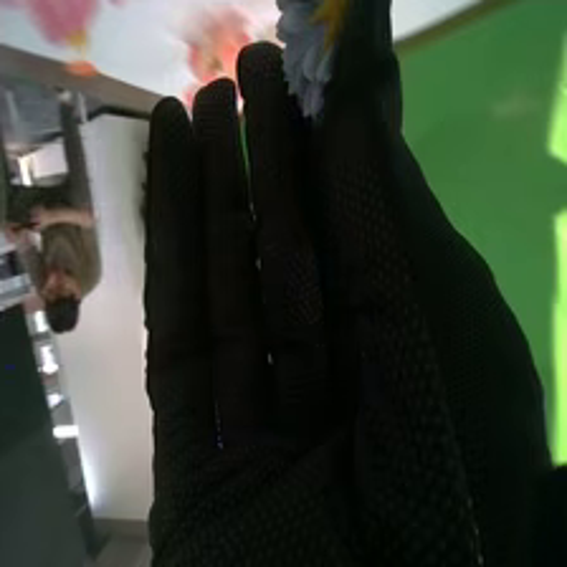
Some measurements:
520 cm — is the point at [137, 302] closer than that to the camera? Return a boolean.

true

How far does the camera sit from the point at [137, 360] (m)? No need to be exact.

2.83 m

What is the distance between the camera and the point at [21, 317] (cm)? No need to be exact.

64 cm

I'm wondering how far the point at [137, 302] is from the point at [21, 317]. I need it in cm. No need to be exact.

231 cm

